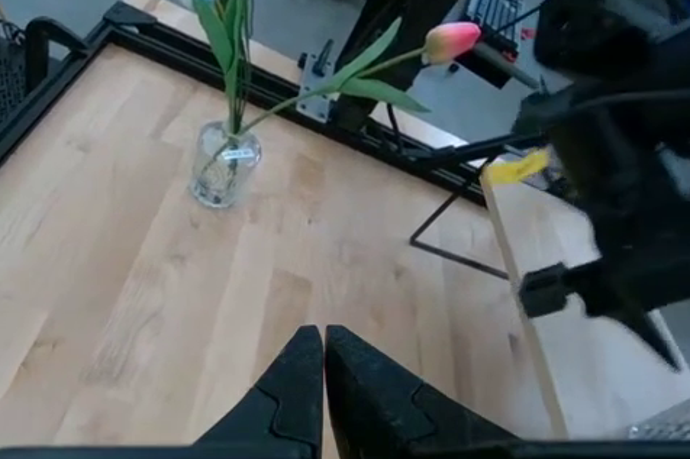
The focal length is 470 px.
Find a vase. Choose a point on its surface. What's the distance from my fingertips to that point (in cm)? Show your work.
Where the fingertips would meet: at (320, 339), depth ≈ 11.0 cm
Vase: at (229, 154), depth ≈ 50.0 cm
Forward = object depth - fingertip depth = 50.0 - 11.0 = 39.0 cm
Right of the fingertips ≈ -6.0 cm
Down from the fingertips ≈ -12.9 cm
Distance = √(forward² + right² + down²) = √(39.0² + (-6.0)² + (-12.9)²) = 41.5 cm
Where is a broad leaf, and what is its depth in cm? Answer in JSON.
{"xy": [212, 26], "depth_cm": 40.2}
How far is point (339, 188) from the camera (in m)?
0.659
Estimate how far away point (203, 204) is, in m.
0.546
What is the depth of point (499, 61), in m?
1.058
